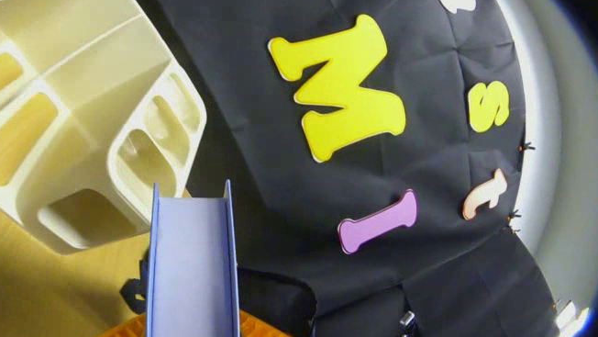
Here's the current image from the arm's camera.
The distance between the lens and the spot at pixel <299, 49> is 60cm.
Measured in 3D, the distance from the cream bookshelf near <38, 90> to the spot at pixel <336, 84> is 60cm.
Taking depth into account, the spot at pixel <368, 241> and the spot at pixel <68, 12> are 94cm apart.
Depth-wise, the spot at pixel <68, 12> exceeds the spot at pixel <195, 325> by 13cm.
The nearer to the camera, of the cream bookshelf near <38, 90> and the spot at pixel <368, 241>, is the cream bookshelf near <38, 90>.
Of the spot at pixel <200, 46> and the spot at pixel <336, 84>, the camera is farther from the spot at pixel <336, 84>.
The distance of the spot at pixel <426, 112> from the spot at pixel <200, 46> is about 62cm.
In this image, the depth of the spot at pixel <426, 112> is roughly 77cm.
